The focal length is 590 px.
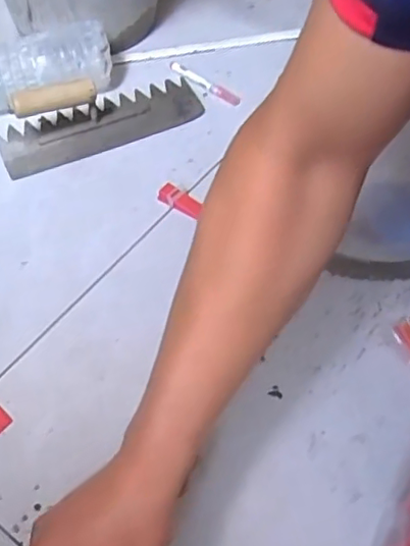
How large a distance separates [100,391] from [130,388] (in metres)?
0.028

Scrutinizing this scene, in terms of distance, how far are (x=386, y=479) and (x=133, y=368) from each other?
244 mm

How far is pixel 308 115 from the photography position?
33.4cm

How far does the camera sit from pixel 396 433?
1.794 feet

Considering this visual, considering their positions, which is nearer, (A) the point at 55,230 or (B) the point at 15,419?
(B) the point at 15,419

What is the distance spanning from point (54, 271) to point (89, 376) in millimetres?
148

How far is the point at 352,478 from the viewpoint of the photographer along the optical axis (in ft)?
1.706

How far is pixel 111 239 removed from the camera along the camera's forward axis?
27.07 inches

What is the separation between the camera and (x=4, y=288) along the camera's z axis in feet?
2.099

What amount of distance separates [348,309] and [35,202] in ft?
1.274

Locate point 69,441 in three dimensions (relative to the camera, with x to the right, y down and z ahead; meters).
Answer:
(-0.124, 0.154, 0.524)

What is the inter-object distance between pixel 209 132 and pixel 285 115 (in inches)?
18.06

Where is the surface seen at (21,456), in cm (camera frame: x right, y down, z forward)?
(-16.6, 16.6, 51.3)

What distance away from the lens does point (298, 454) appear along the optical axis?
1.730ft

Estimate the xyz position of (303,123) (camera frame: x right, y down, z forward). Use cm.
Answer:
(5.3, -8.2, 33.7)

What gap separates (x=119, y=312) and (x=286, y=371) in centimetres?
18.0

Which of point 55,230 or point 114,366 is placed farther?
point 55,230

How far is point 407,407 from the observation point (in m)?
0.566

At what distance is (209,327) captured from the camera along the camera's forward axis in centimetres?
36.9

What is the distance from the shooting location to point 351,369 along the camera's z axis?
0.586 m
